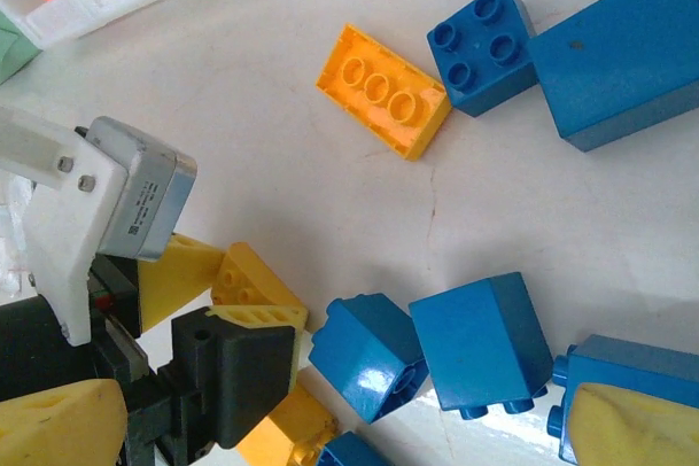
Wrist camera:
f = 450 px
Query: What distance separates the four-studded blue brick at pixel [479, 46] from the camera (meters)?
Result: 0.154 m, roughly.
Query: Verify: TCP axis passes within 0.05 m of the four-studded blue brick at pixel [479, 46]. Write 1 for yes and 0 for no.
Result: 0
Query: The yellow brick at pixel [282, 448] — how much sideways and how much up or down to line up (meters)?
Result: You'd go 0.028 m left and 0.102 m down.
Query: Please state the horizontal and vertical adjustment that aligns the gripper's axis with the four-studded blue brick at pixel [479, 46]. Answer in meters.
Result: Go 0.045 m right and 0.063 m up.
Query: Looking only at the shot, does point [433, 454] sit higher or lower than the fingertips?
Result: Point [433, 454] is lower in the shot.
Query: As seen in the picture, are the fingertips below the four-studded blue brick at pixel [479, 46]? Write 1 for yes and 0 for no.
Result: 1.
